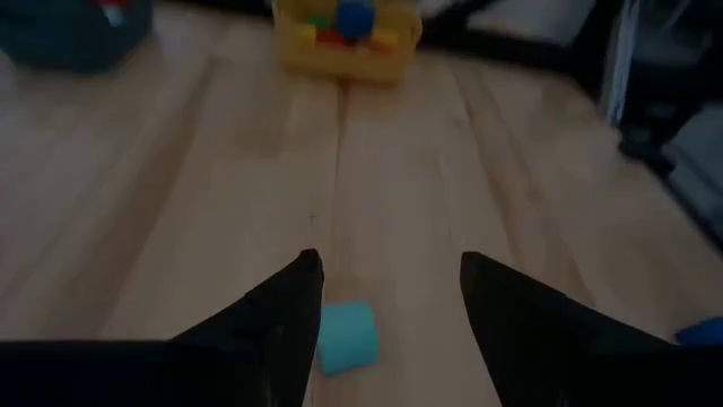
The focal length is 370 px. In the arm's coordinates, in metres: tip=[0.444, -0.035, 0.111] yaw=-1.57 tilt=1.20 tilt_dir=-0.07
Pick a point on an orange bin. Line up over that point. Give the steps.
Orange bin: pixel (355, 62)
Where the gripper would land: (347, 403)
Gap right in the picture ≈ -0.011 m, after correcting for the viewing angle (in raw pixels, the point is right of the landing spot)
Gap up in the picture ≈ 0.309 m
Picture right, in the arm's axes = (cos(yaw), sin(yaw)) = (cos(-1.57), sin(-1.57)) = (0.001, -1.000)
Picture up, in the arm's axes = (-sin(yaw), cos(yaw)) = (1.000, 0.001)
Move = gap right × picture right + gap up × picture up = -0.011 × (0.001, -1.000) + 0.309 × (1.000, 0.001) = (0.309, 0.011) m
Target = tip + move = (0.444, -0.035) + (0.309, 0.011) = (0.753, -0.024) m
Distance to move = √(0.309² + 0.011²) = 0.309 m
Already lined up (within 0.02 m)? 0.309 ≥ 0.02, so no
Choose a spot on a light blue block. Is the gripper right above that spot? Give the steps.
Light blue block: pixel (347, 331)
Where the gripper would land: (347, 403)
Gap right in the picture ≈ -0.004 m
Gap up in the picture ≈ 0.027 m
Picture right, in the arm's axes = (cos(yaw), sin(yaw)) = (cos(-1.57), sin(-1.57)) = (0.001, -1.000)
Picture up, in the arm's axes = (-sin(yaw), cos(yaw)) = (1.000, 0.001)
Move = gap right × picture right + gap up × picture up = -0.004 × (0.001, -1.000) + 0.027 × (1.000, 0.001) = (0.027, 0.004) m
Target = tip + move = (0.444, -0.035) + (0.027, 0.004) = (0.471, -0.031) m
Distance to move = √(0.027² + 0.004²) = 0.027 m
Lined up (within 0.02 m)? 0.027 ≥ 0.02, so no
